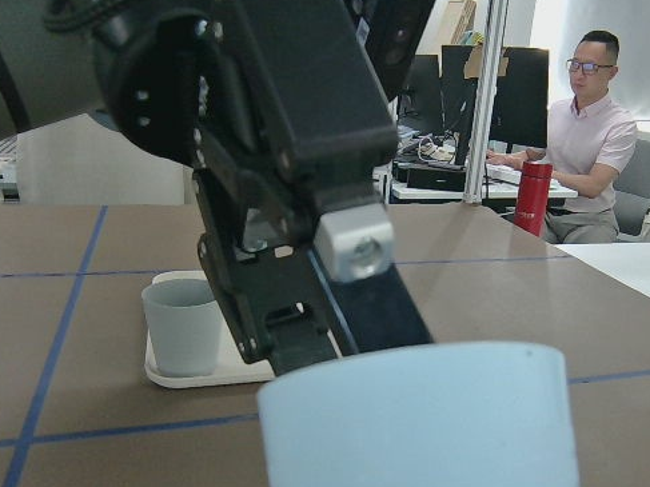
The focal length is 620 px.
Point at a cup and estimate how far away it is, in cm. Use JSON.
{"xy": [179, 306], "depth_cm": 62.4}
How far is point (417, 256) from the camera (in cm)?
103.1
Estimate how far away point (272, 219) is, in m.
0.179
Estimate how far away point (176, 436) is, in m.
0.519
